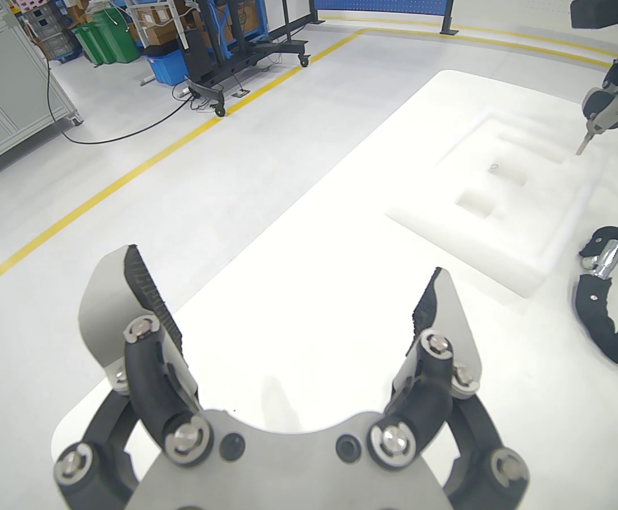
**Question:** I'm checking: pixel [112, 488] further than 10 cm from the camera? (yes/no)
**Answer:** no

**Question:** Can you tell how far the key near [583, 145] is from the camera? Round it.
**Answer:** 40 cm

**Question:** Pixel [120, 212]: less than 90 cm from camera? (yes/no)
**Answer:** no

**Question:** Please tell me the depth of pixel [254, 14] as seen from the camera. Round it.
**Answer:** 259 cm

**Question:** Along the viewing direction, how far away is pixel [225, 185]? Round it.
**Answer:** 147 cm

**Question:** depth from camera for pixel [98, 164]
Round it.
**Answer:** 176 cm

